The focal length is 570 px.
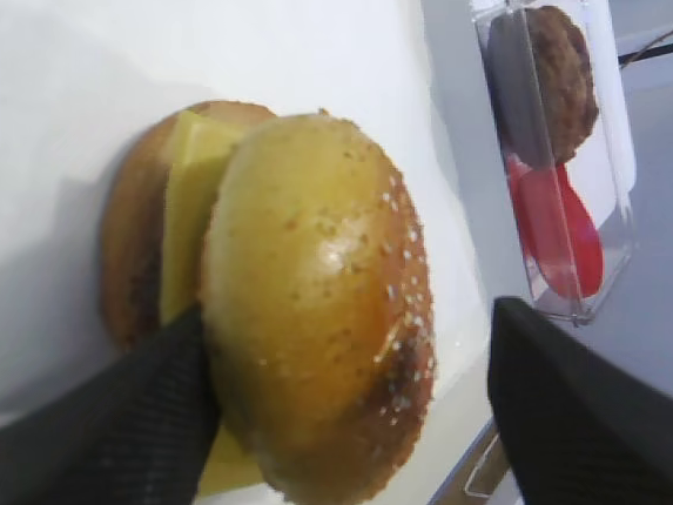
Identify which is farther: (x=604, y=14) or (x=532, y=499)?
(x=604, y=14)

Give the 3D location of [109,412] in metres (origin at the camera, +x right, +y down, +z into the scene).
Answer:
(-0.029, 0.021, 0.076)

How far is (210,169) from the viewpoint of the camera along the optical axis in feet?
0.461

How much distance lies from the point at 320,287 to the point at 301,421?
2.4cm

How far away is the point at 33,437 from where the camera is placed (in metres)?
0.070

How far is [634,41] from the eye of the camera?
38.13 inches

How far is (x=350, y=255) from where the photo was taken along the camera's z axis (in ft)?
0.365

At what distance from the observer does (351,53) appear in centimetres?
25.3

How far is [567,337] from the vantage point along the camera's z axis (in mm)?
99

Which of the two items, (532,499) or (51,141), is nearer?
(532,499)

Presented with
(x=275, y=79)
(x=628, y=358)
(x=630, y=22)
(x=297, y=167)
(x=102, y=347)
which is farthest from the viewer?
(x=628, y=358)

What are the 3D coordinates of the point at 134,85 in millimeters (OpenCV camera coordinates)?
(-60, -50, 173)

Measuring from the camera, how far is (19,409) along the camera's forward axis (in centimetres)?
14.7

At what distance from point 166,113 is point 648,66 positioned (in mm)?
1042

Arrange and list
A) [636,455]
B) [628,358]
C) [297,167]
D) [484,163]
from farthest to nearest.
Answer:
1. [628,358]
2. [484,163]
3. [297,167]
4. [636,455]

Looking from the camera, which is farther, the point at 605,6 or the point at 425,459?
the point at 605,6

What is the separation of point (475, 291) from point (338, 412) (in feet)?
0.773

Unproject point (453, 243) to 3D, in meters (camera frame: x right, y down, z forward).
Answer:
(0.064, -0.005, 0.313)

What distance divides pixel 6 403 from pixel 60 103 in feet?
0.255

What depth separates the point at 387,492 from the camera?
23.9 cm

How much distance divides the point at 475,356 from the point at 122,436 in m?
0.273

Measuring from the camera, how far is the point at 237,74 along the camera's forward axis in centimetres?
20.3
